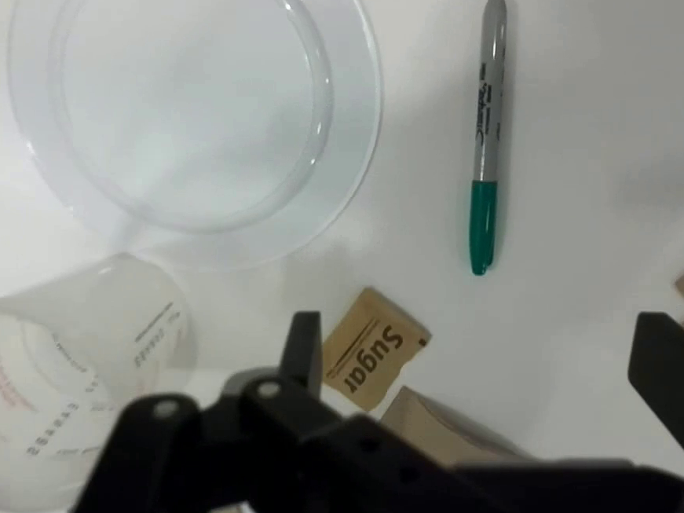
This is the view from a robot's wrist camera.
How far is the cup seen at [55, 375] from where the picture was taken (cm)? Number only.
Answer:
31.6
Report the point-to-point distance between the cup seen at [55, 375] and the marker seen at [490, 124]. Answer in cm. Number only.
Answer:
26.4
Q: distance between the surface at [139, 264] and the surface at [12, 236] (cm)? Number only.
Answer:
7.7
